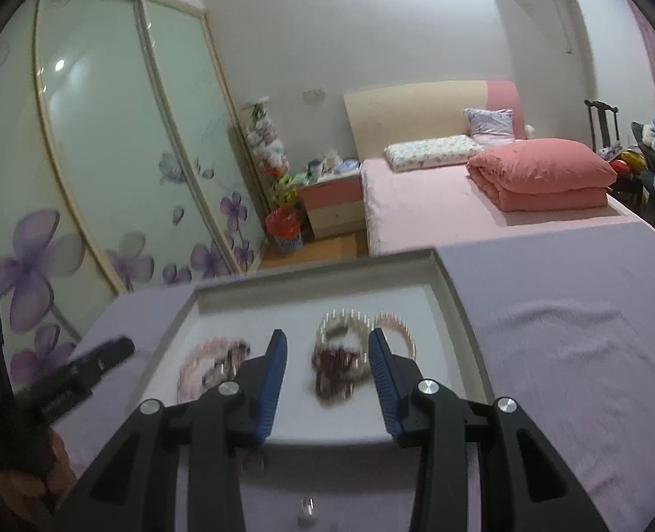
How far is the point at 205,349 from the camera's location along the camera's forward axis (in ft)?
0.91

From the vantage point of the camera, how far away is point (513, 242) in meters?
0.30

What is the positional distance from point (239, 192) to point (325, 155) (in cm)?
73.7

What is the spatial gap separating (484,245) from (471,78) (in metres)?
2.11

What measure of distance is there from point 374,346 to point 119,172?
4.157 ft

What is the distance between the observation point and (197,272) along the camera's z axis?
53.54 inches

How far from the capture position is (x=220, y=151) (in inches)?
65.78

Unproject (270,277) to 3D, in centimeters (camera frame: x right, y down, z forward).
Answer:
(-7.1, 1.5, 33.0)

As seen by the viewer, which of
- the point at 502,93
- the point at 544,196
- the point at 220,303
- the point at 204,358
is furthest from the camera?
the point at 502,93

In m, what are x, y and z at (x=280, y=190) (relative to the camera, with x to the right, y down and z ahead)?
(-0.367, -0.585, 2.028)

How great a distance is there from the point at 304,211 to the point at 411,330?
1.95 metres

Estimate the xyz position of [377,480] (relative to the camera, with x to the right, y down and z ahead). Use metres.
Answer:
(0.033, 0.142, 0.136)

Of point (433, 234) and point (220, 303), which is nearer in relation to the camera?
point (220, 303)

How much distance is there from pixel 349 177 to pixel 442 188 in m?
0.73

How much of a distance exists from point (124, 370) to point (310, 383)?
28.6 centimetres

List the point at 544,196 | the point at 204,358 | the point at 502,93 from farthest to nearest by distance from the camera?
the point at 502,93 > the point at 544,196 > the point at 204,358

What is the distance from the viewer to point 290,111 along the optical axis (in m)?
1.87

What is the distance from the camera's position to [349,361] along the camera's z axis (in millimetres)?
212

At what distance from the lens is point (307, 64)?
1656mm

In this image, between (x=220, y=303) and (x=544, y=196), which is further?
(x=544, y=196)

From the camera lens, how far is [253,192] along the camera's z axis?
2120mm

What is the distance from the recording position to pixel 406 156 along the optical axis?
157.3 cm

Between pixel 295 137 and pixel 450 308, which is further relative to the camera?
pixel 295 137
